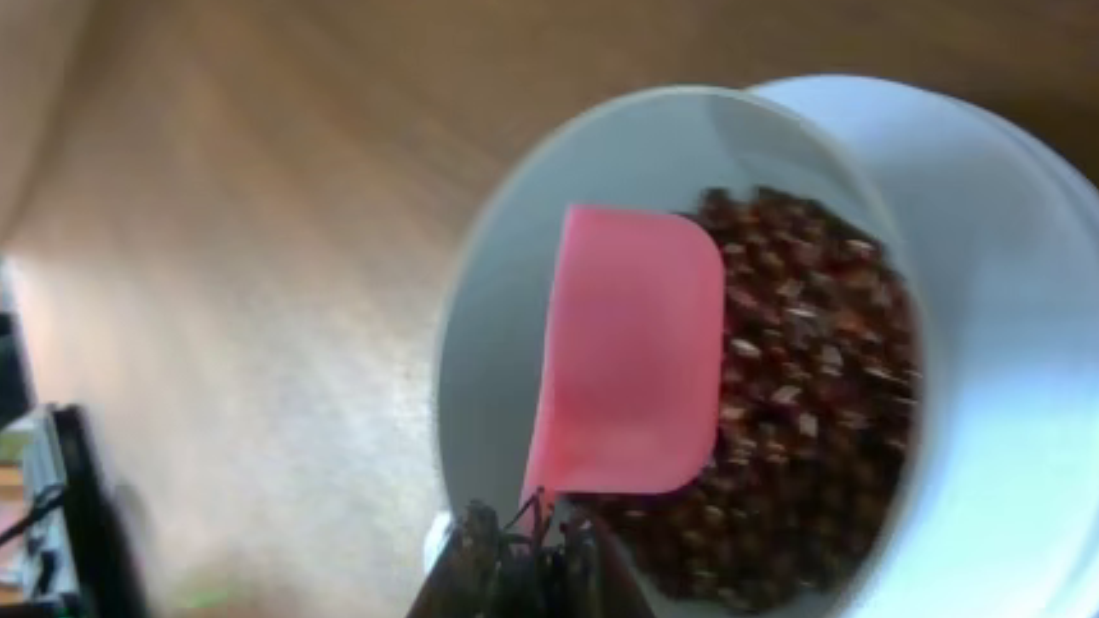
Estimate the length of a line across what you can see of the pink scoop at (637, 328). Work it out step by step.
Real size ≈ 3.7 cm
Edges: (615, 490), (654, 212)
Size in pixels = sqrt((654 - 615)^2 + (490 - 212)^2) = 281 px
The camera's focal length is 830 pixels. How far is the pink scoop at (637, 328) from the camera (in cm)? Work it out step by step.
Depth = focal length * real size / size in pixels = 830 * 3.7 / 281 = 10.9 cm
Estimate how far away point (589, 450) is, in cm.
10.2
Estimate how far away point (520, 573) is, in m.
0.076
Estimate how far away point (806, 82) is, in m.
0.207
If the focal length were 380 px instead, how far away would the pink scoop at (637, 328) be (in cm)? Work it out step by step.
Depth = focal length * real size / size in pixels = 380 * 3.7 / 281 = 5.0 cm
